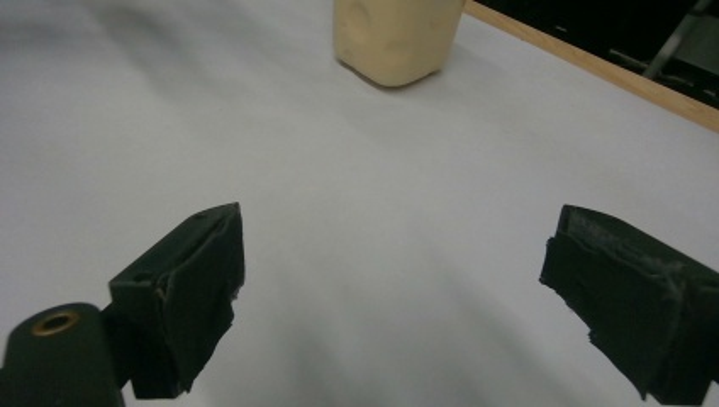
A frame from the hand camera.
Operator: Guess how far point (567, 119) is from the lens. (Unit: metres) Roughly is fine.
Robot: 0.30 m
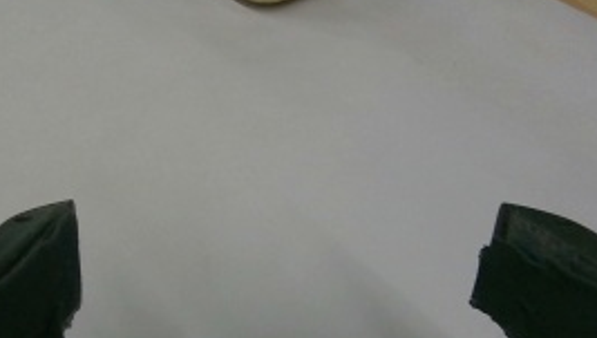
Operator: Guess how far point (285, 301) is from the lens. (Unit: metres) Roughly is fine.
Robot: 0.17 m
